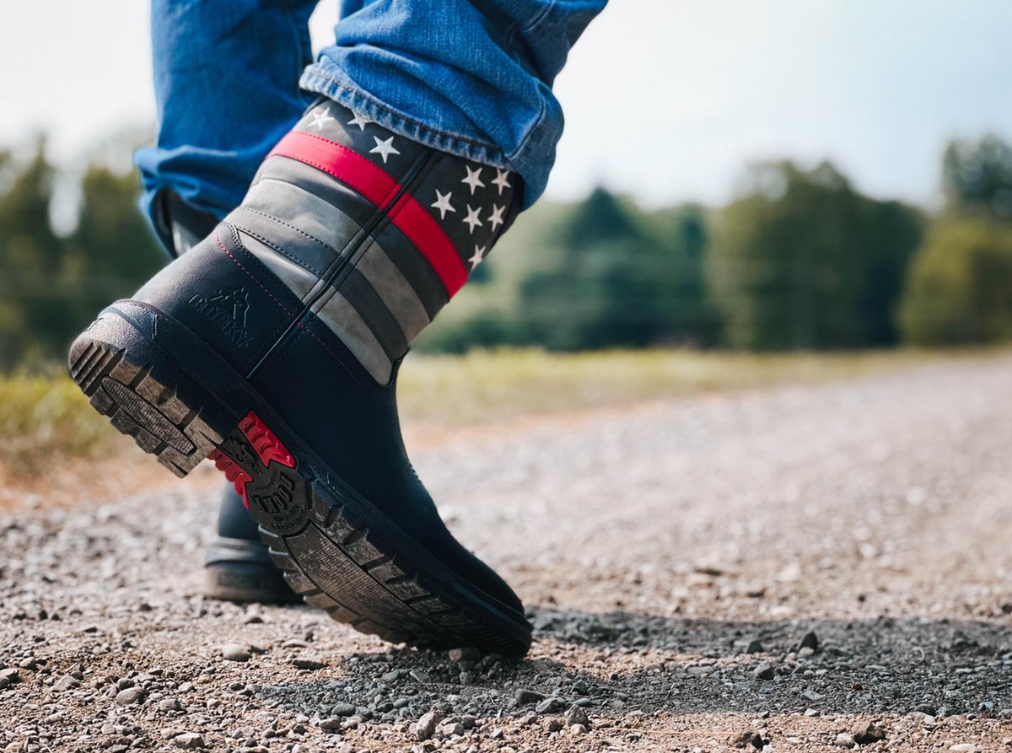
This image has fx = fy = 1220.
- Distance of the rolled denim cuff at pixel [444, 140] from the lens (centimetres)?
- 69.4cm
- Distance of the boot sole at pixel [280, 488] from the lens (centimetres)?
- 66.7cm
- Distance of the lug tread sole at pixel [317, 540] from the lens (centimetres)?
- 66.8cm
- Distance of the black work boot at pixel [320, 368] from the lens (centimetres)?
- 68.8cm
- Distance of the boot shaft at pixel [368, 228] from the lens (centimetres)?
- 69.8cm
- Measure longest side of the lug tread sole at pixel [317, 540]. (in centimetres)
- 29.6cm
